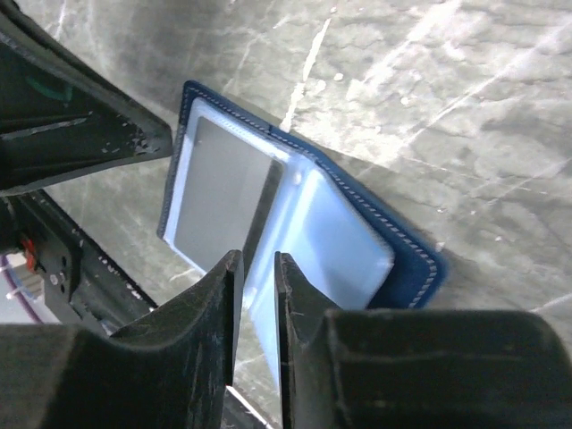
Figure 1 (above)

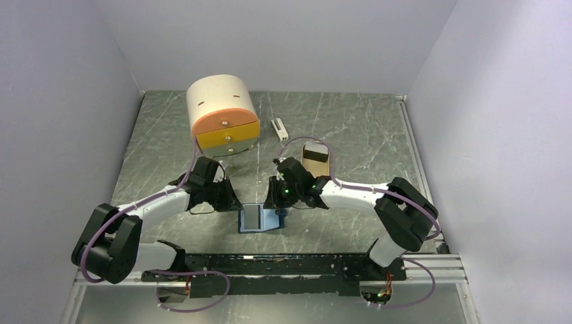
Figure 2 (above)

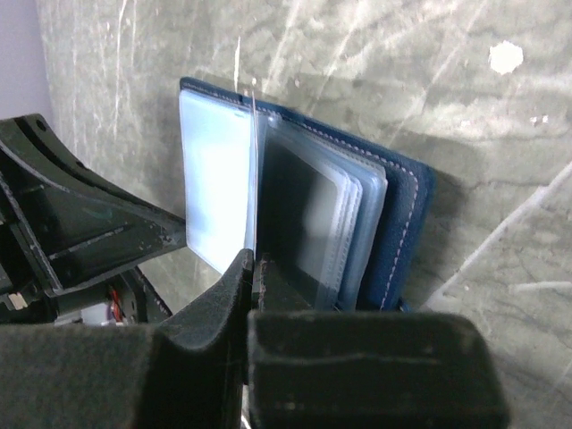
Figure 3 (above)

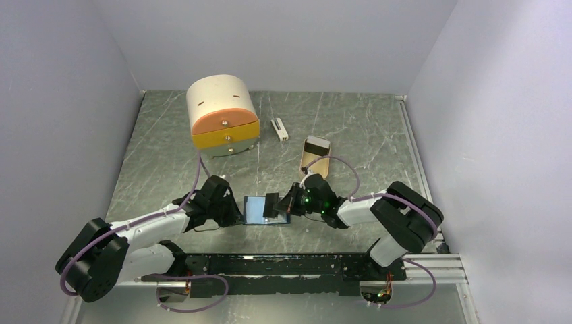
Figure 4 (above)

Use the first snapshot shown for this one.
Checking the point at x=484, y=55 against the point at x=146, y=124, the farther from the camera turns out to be the point at x=146, y=124.
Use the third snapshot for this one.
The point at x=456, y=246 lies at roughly 0.114 m from the camera.
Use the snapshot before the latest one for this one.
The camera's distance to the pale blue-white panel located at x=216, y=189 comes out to 0.194 m.
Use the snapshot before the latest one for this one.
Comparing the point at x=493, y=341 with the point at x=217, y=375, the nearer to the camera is the point at x=217, y=375.
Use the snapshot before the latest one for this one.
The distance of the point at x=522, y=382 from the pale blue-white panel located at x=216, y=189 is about 0.144 m.
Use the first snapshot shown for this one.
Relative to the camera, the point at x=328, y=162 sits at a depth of 0.171 m.
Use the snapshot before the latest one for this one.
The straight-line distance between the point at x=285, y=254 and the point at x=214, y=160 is 0.063 m.
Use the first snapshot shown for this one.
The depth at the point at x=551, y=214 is 0.132 m.
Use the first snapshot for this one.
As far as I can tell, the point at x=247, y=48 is 0.177 m from the camera.
